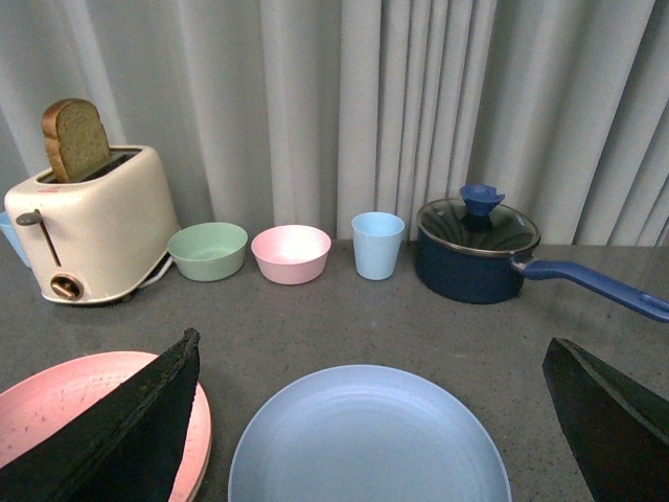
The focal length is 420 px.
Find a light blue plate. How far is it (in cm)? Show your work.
Location: (368, 438)
Edge pixels: (243, 433), (487, 433)
Span in pixels = 487 − 243 = 244 px
Actual span ≈ 21.1 cm
Distance from the camera = focal length × actual span ÷ span in pixels = 420 × 21.1 ÷ 244 = 36.3 cm
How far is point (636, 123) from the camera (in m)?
0.583
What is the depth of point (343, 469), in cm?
35.7
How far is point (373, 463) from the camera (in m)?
0.361
